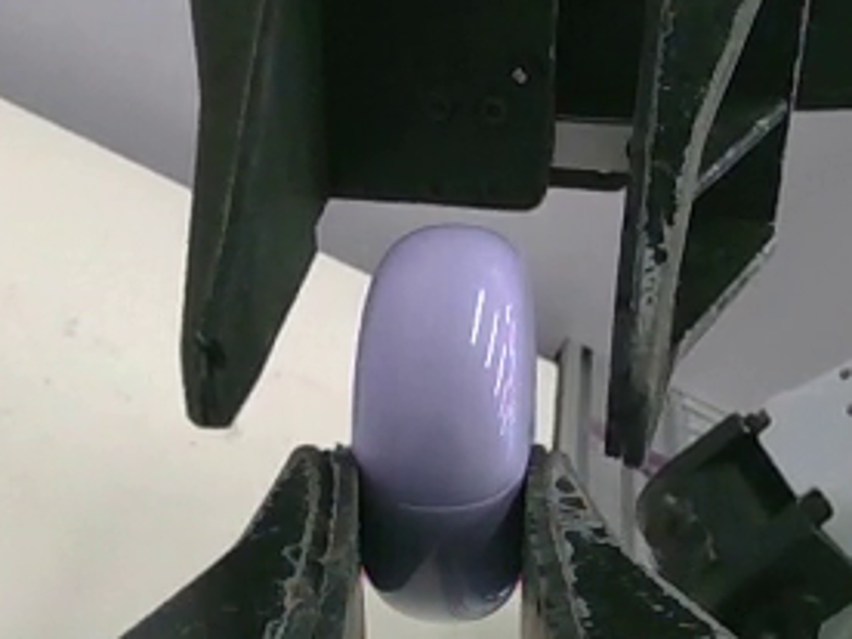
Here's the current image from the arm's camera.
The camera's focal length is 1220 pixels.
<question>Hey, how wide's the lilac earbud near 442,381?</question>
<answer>I'd say 20 mm.</answer>
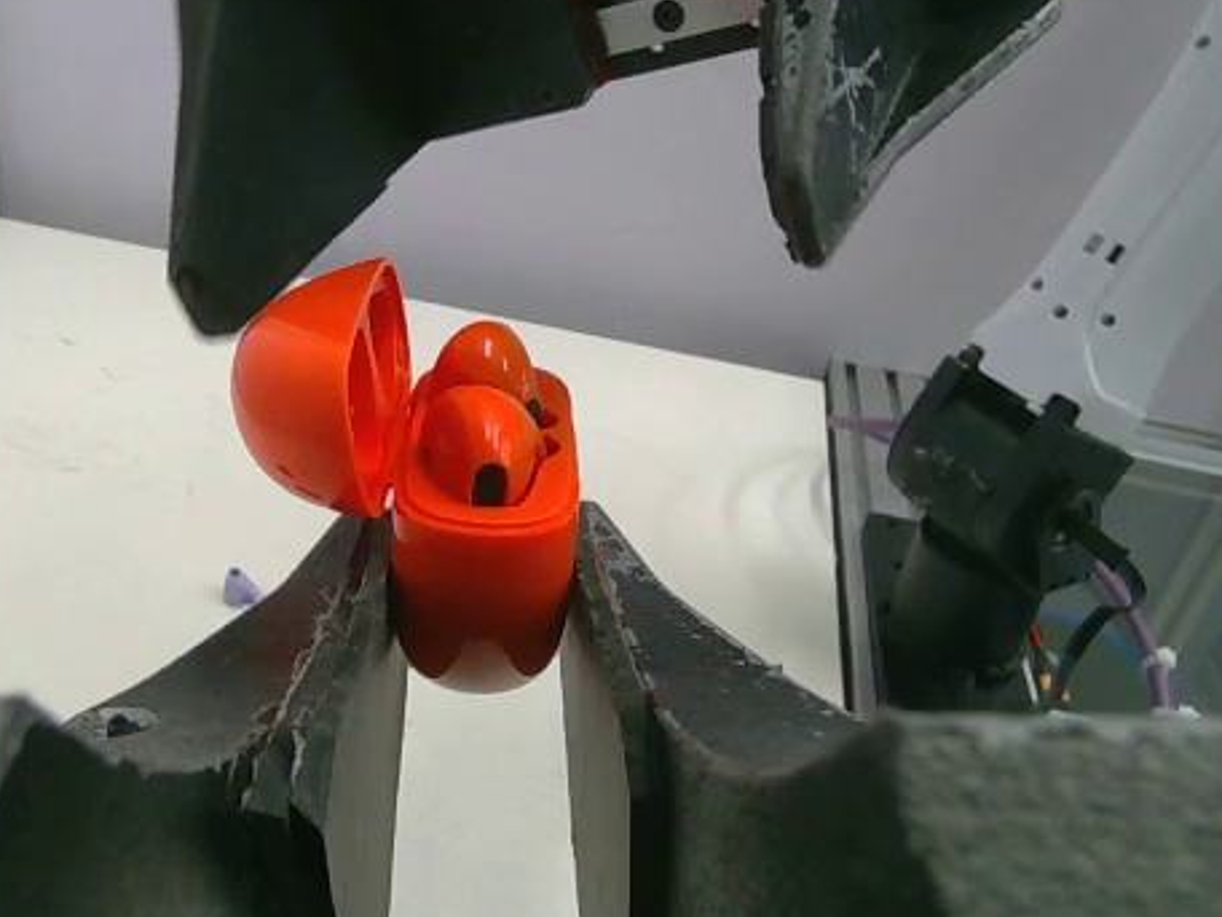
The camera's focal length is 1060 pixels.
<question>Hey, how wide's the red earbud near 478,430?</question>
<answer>I'd say 13 mm.</answer>
